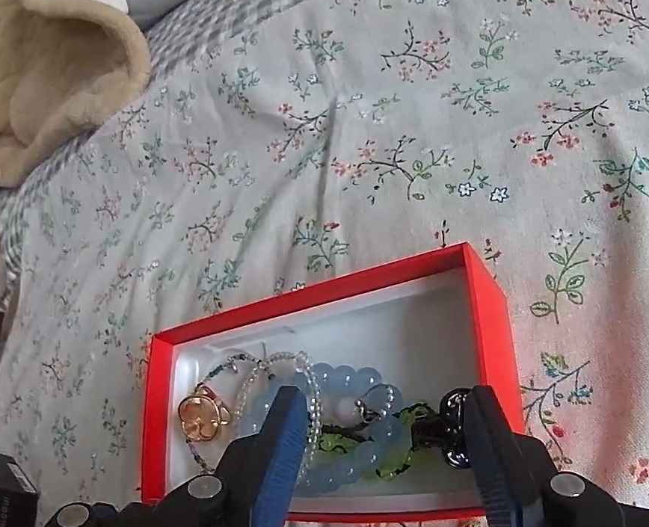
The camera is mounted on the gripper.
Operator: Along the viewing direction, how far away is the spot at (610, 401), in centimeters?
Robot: 15.2 cm.
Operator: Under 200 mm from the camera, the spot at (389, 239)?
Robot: No.
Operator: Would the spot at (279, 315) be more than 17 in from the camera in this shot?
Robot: No.
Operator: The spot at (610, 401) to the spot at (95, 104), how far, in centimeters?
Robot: 56.1 cm.
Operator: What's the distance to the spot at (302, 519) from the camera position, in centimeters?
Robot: 15.0 cm.
